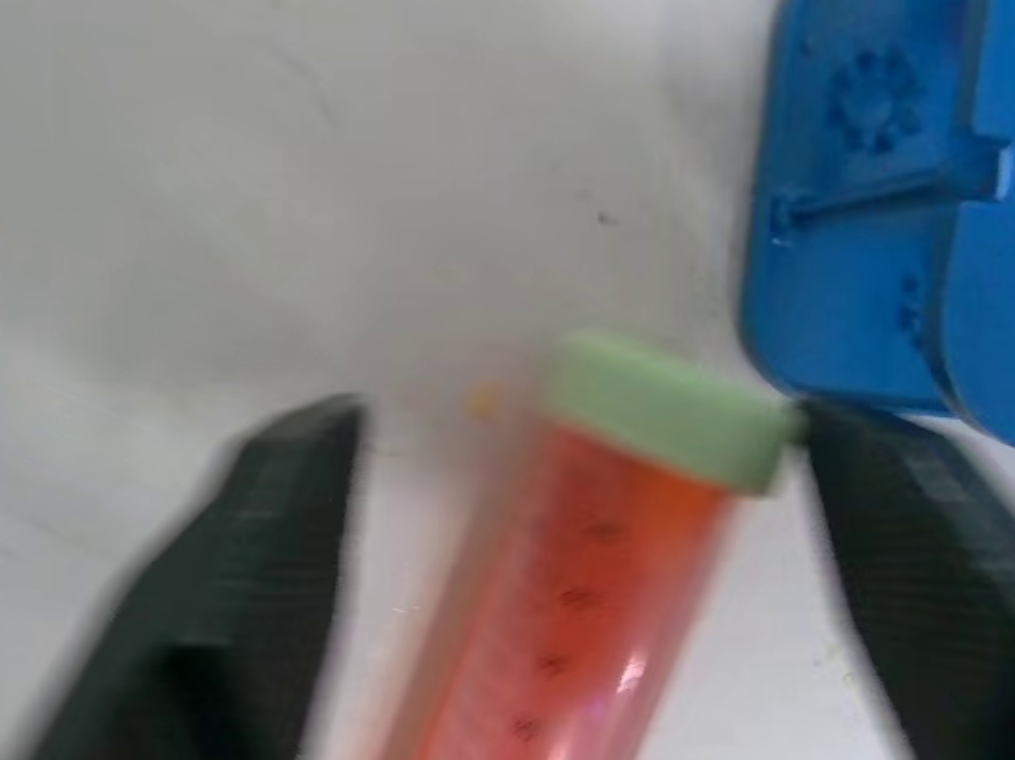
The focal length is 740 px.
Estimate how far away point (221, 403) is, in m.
0.11
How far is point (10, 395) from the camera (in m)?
0.10
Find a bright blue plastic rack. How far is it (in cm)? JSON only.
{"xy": [933, 165], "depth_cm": 8.9}
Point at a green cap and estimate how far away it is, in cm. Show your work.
Position in the image: (665, 410)
Opposite edges: (556, 365), (779, 457)
Apparent size = √((779 - 556)² + (457 - 365)²) = 241 px
Actual size ≈ 3.5 cm
Depth = focal length × actual size / apparent size = 740 × 3.5 / 241 = 10.7 cm
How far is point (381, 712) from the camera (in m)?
0.12
